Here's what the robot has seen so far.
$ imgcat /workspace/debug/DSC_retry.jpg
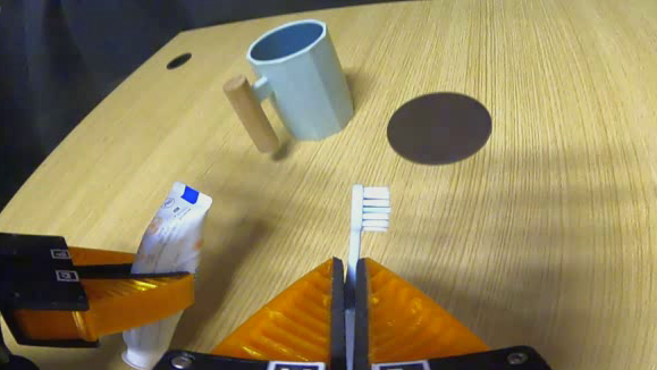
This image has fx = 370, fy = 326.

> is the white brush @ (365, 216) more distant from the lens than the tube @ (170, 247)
no
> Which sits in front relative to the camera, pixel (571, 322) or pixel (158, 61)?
pixel (571, 322)
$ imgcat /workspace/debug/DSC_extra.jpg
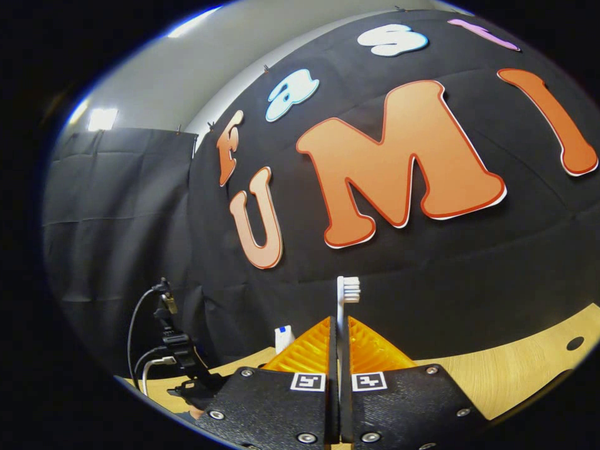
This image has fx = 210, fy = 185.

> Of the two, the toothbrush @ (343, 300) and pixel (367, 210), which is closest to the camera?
the toothbrush @ (343, 300)
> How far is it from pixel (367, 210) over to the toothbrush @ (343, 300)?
9.9 inches
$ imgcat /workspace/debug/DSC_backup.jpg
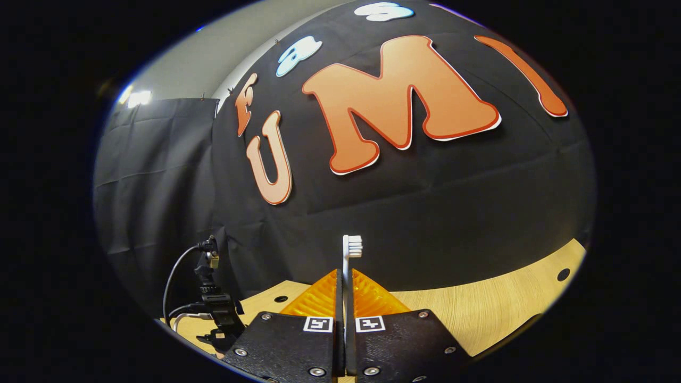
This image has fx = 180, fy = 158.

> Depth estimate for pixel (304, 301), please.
3.3 inches
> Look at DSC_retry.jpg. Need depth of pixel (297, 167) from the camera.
12.1 inches
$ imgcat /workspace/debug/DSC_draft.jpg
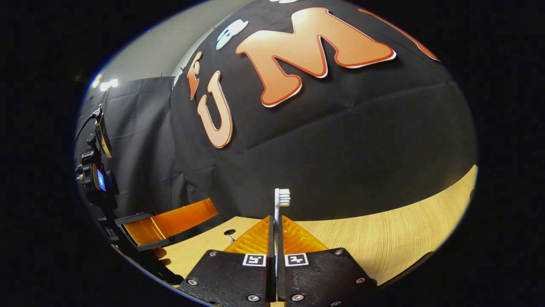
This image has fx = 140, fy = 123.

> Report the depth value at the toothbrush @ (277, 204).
5.4 inches
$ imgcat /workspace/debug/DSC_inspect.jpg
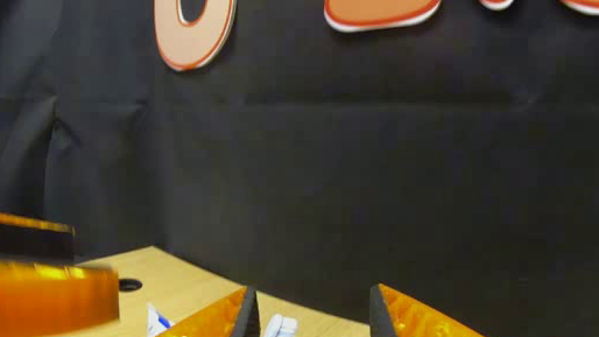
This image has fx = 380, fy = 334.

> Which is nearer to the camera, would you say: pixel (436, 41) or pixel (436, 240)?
pixel (436, 41)
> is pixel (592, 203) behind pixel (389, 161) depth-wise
no
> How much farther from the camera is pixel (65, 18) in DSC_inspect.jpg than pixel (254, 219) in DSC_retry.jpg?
16.4 inches
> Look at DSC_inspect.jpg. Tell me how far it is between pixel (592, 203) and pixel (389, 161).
7.5 inches
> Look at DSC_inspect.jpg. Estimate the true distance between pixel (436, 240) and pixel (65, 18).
36.8 inches
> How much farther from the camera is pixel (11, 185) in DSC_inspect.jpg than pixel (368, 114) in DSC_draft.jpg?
20.7 inches
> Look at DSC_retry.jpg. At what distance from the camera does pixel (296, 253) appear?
10.1 inches
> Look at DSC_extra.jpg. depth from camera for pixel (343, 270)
15.7 inches
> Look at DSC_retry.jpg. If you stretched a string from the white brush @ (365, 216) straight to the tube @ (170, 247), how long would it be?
4.9 inches
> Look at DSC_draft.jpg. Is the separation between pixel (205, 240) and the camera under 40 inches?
yes
